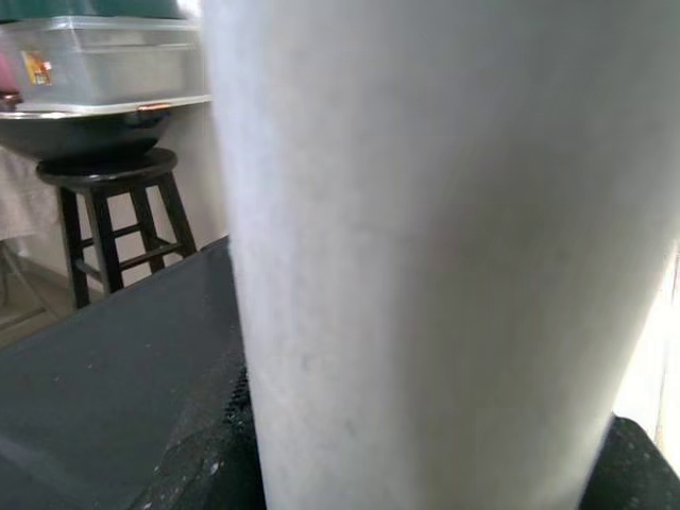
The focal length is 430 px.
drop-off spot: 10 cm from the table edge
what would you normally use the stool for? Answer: it's normally used for sitting on.
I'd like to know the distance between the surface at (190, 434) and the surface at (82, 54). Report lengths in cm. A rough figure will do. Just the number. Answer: 76
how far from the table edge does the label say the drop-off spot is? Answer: 10 cm
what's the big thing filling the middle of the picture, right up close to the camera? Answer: it's a smooth, pale grey object that gets narrower toward the bottom.
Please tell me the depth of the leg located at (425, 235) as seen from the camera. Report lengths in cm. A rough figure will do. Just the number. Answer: 5
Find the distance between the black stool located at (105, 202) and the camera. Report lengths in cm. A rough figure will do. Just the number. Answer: 77
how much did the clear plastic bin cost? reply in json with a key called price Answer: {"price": "can't tell from the photo"}
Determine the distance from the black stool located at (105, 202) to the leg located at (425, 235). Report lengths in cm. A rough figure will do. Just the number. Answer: 85
